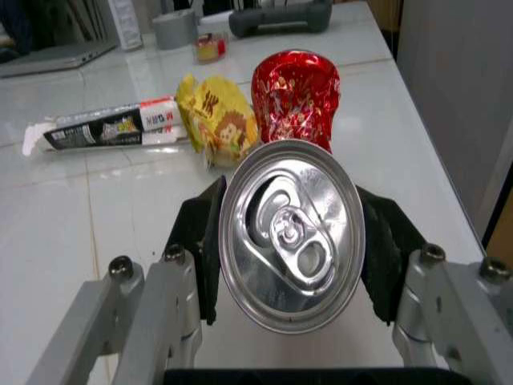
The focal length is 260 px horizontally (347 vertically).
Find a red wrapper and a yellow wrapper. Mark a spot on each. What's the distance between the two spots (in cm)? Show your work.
Red wrapper: at (295, 92), depth ≈ 13.2 cm
Yellow wrapper: at (216, 120), depth ≈ 23.0 cm
Gap in the image plane ≈ 5.5 cm
Depth gap = 23.0 - 13.2 = 9.8 cm
Straight-line distance = √(gap in the image plane² + depth gap²) = √(5.5² + 9.8²) = 11.2 cm
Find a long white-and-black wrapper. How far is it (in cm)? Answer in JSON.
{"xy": [105, 131], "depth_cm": 26.8}
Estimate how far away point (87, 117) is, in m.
0.270
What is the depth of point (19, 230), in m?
0.207
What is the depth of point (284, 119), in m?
0.131
